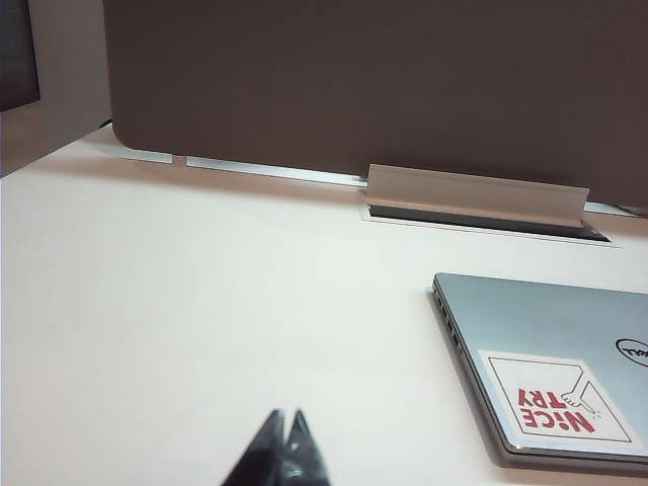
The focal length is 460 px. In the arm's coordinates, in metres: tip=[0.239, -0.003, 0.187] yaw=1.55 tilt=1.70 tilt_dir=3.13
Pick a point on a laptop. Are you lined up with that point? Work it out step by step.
Laptop: pixel (547, 345)
Where the gripper would land, going straight down: below the image
Error right in the image ≈ 0.210 m
Error up in the image ≈ 0.266 m
Image right, in the arm's axes = (cos(yaw), sin(yaw)) = (cos(1.55), sin(1.55)) = (0.021, 1.000)
Image up, in the arm's axes = (-sin(yaw), cos(yaw)) = (-1.000, 0.021)
Move = error right * image right + error up * image up = 0.210 * (0.021, 1.000) + 0.266 * (-1.000, 0.021) = (-0.262, 0.216) m
Target = tip + move = (0.239, -0.003) + (-0.262, 0.216) = (-0.023, 0.213) m
Length of the move = sqrt((-0.262)^2 + 0.216^2) = 0.340 m
Lined up (within 0.02 m)? 0.340 >= 0.02, so no
